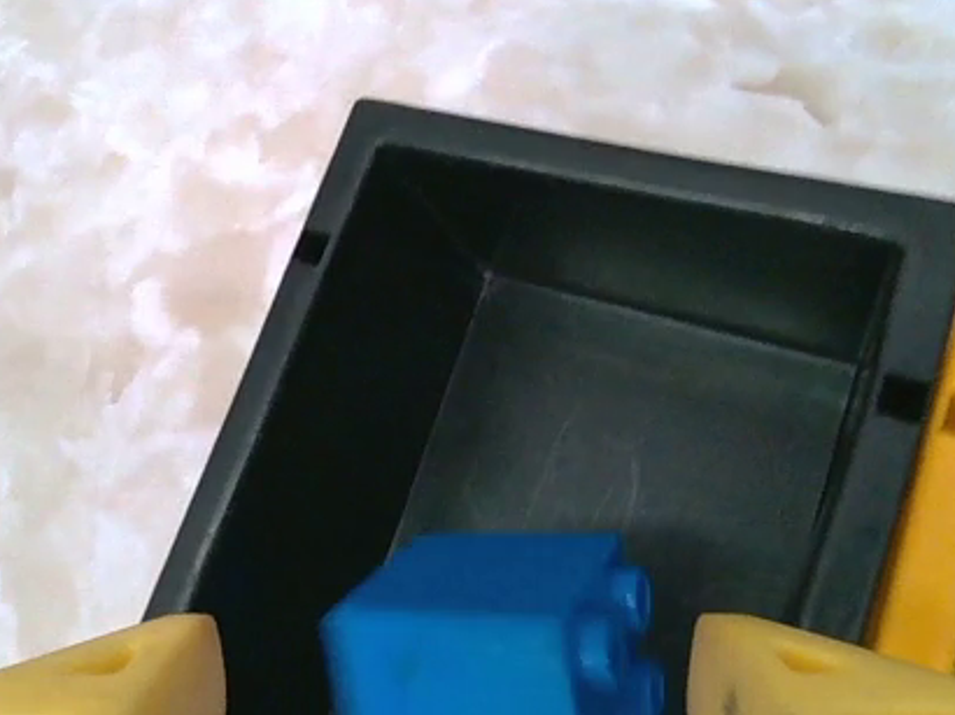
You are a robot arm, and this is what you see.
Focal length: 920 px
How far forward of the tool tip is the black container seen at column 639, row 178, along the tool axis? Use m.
Roughly 0.093 meters.
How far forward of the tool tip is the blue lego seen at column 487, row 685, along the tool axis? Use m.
Roughly 0.030 meters.
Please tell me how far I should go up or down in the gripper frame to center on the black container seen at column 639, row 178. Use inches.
Up by 0.9 inches.
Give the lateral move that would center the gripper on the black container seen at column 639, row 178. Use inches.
Right by 1.4 inches.
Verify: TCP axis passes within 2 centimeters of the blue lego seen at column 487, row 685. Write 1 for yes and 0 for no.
0
